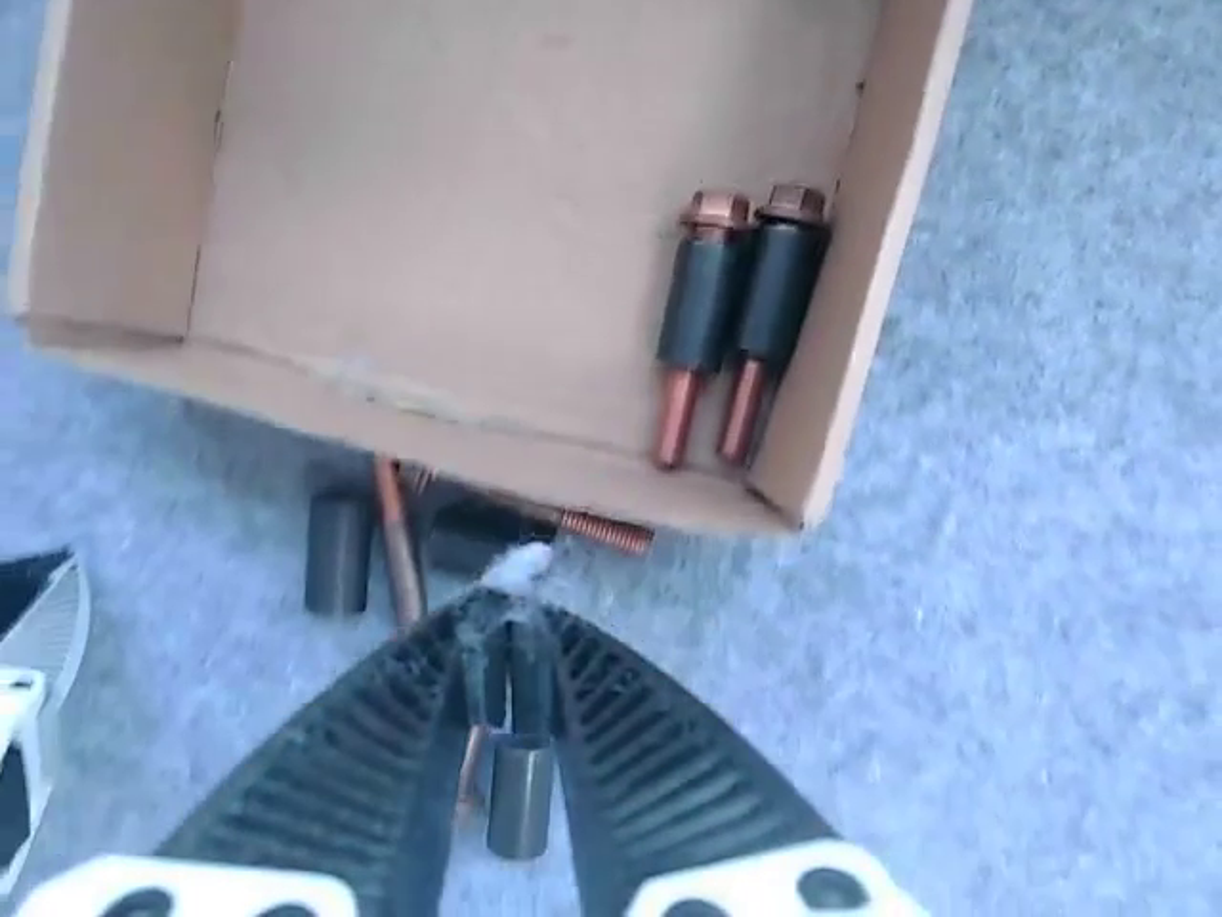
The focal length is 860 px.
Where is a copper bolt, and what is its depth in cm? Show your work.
Pixel: (753, 377)
Opposite edges: (730, 463), (756, 360)
Size in pixels = sqrt((756 - 730)^2 + (463 - 360)^2) = 106 px
Actual size ≈ 3.0 cm
Distance = focal length * actual size / size in pixels = 860 * 3.0 / 106 = 24.3 cm
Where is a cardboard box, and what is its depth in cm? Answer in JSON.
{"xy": [375, 224], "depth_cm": 25.4}
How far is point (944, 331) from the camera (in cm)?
24.5
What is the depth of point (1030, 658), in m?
0.247
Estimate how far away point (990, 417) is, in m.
0.244
